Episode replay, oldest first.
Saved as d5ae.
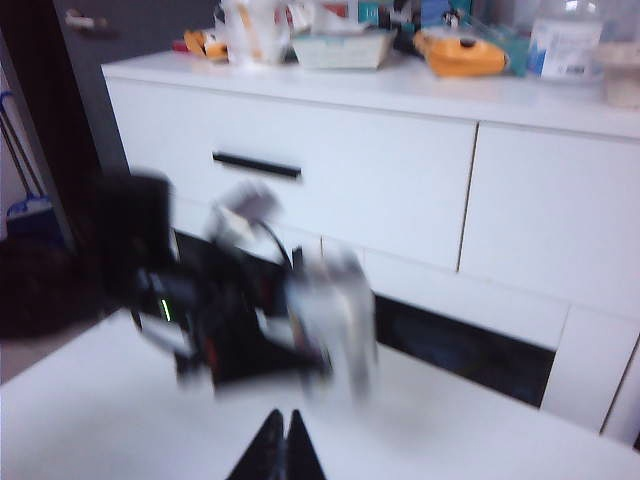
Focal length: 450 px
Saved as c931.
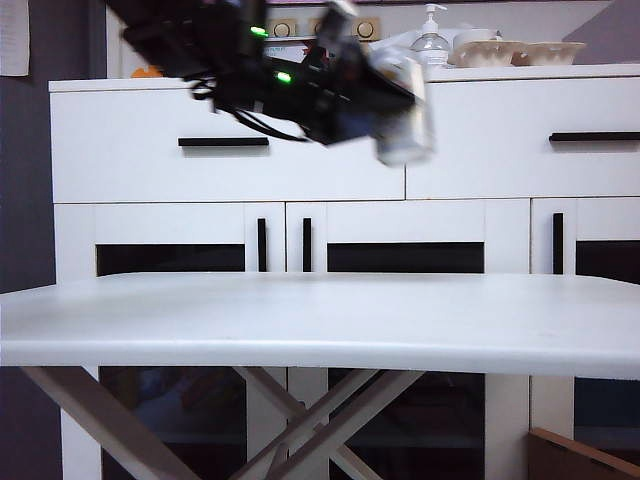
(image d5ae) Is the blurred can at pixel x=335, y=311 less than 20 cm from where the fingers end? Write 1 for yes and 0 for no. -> 0
